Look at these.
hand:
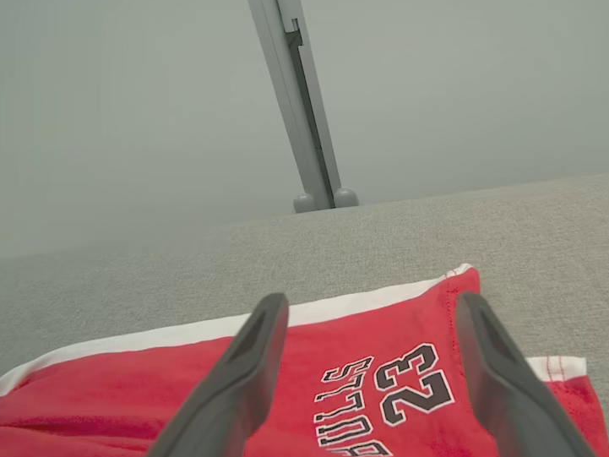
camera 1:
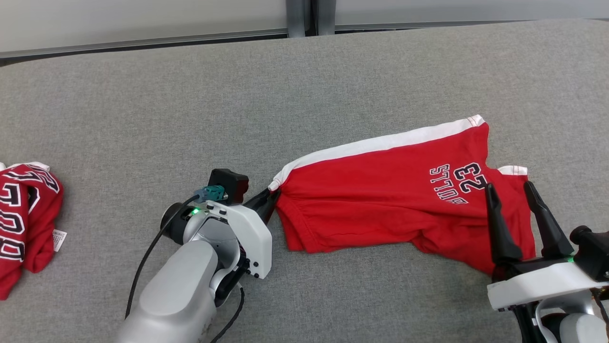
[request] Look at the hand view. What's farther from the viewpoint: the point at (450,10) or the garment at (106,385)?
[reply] point at (450,10)
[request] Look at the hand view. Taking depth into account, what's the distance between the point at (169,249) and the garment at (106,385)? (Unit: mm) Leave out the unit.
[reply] 184
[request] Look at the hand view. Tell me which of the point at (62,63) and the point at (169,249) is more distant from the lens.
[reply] point at (62,63)
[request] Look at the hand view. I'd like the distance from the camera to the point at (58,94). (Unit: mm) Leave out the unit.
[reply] 734
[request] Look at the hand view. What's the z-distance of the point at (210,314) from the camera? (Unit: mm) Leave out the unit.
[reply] 290
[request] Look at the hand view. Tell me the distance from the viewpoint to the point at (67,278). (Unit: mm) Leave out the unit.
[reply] 405
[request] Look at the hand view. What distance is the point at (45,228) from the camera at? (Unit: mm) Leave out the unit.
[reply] 892
